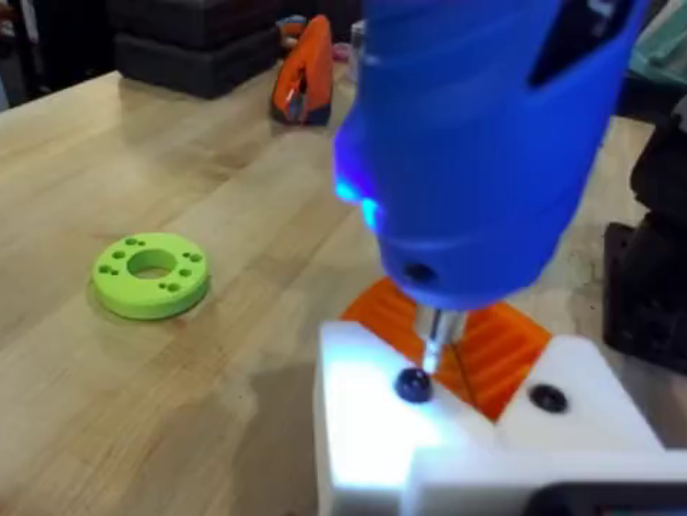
What distance is the lime-green round disc near <152, 273> from the camera at, in millimeters? Digits only. Answer: 416
i need the depth for the point at <136, 442>
(in millimeters) Digits only. Answer: 299
Distance of the point at <264, 298> relative to the lime-green round disc near <152, 273>, in millimeters? Digits only. Answer: 95
Estimate the camera's range to the point at <281, 274>. (in millimeters) Digits only. Answer: 444
